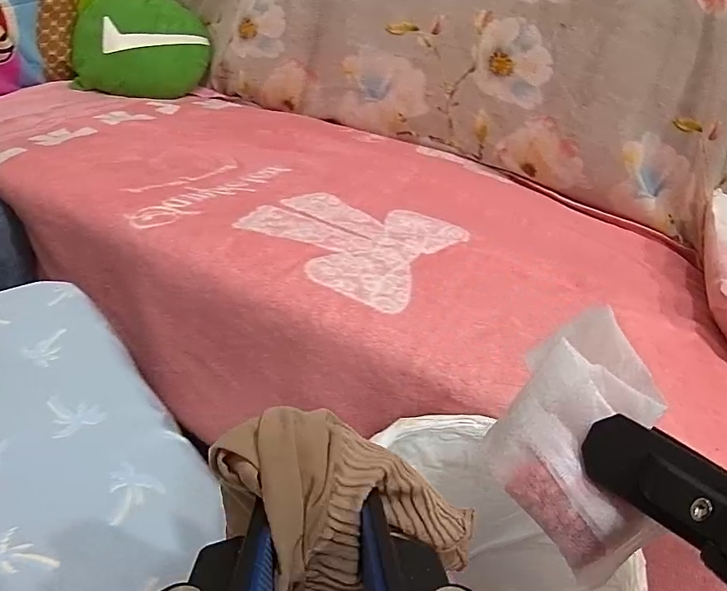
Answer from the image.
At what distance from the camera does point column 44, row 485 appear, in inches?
Around 10.5 in.

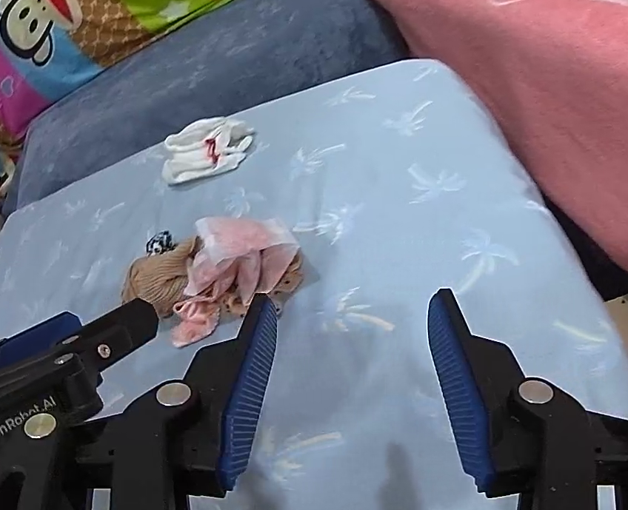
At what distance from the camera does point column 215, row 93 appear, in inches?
Around 26.4 in.

